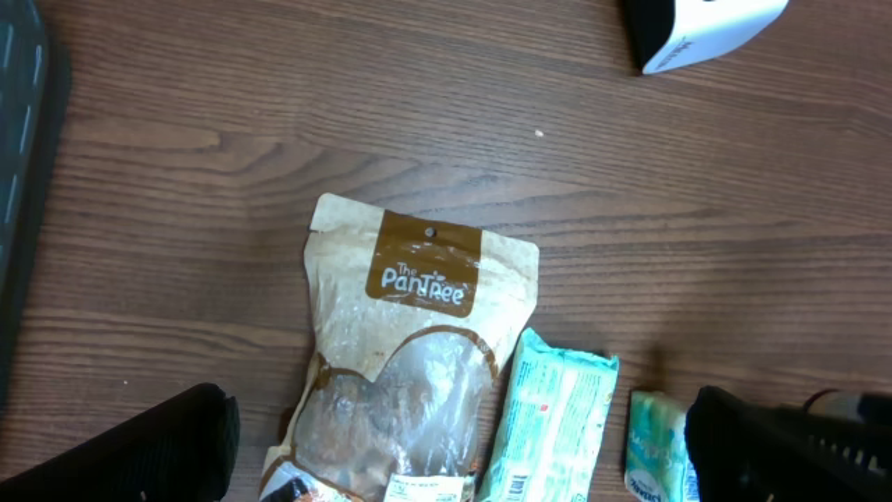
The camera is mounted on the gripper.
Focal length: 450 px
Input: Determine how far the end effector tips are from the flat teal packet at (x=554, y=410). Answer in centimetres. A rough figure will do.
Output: 23 centimetres
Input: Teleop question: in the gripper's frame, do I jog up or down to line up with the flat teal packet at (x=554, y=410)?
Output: down
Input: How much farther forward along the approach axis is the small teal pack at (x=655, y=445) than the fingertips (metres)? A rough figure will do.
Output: 0.15 metres
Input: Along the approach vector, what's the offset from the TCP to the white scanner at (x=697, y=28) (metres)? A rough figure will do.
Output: 0.25 metres
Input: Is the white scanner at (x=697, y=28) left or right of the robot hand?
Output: right
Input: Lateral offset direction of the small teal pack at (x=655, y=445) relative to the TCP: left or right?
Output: right
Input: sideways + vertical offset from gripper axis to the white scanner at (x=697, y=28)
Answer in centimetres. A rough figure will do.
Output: right 16 centimetres / up 7 centimetres
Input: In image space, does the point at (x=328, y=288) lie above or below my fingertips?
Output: above
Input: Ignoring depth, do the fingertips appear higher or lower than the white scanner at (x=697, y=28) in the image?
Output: lower
